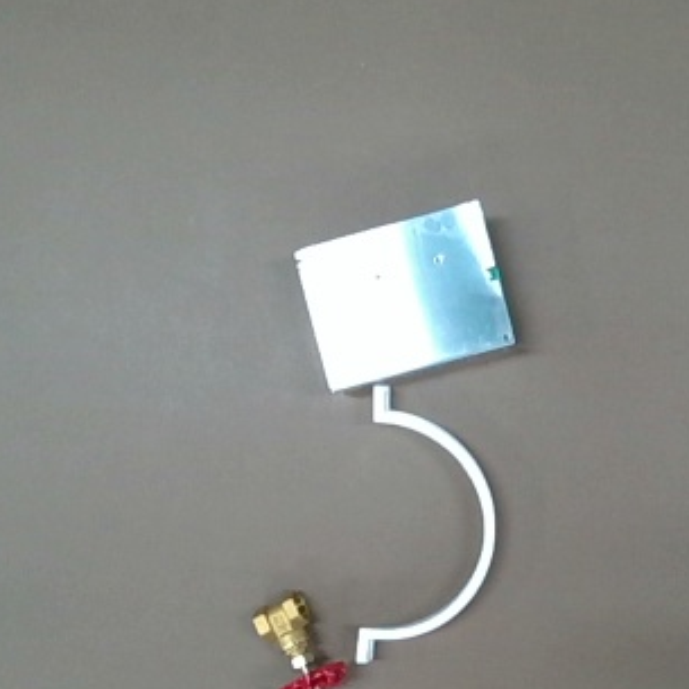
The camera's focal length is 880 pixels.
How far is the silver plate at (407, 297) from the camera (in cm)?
59.6
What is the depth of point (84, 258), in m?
0.641
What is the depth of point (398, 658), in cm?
64.4
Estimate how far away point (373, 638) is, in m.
0.623
